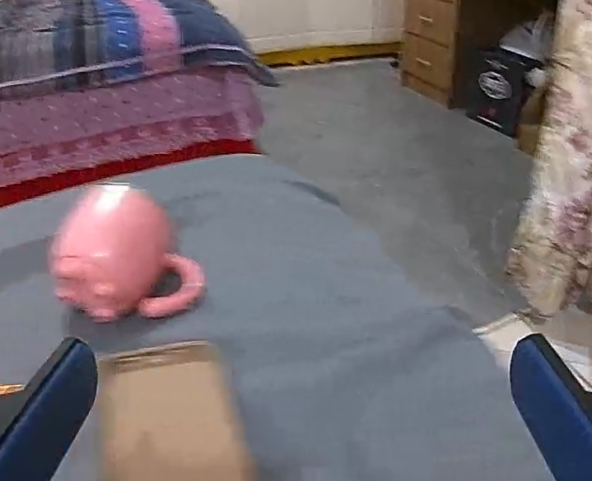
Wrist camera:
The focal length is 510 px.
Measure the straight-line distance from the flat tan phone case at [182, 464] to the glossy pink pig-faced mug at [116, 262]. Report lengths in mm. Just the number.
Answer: 136
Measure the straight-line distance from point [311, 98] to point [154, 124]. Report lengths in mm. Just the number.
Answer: 1183
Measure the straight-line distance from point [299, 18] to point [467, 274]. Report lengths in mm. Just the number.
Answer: 1917
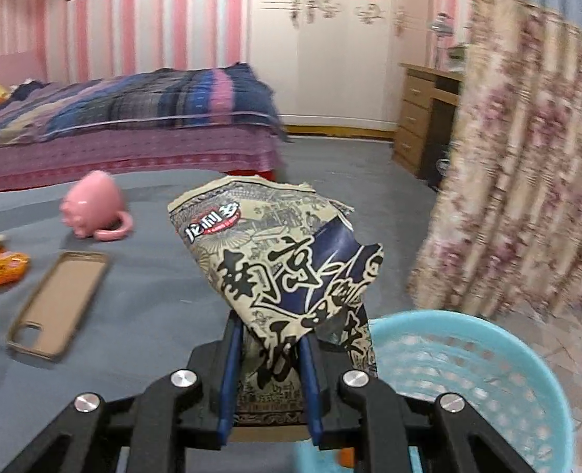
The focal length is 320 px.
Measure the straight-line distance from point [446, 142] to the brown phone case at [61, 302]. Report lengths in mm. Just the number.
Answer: 2140
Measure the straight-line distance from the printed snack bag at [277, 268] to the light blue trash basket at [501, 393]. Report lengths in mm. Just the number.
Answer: 319
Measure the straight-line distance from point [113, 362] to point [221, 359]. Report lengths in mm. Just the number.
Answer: 200
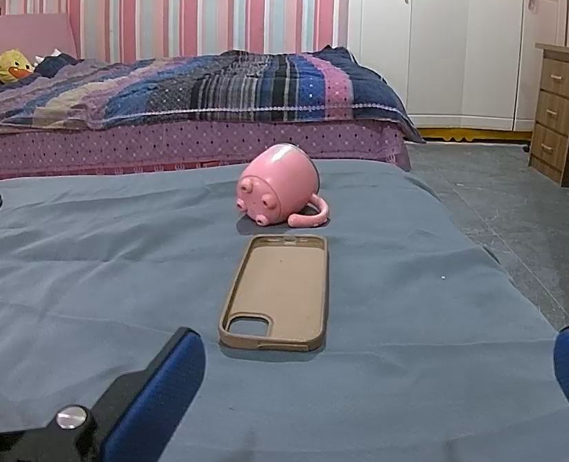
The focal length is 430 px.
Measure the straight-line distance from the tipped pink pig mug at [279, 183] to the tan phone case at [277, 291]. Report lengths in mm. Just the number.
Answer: 138
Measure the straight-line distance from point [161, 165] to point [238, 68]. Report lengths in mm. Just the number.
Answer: 558
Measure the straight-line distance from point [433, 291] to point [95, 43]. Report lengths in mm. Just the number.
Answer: 3566
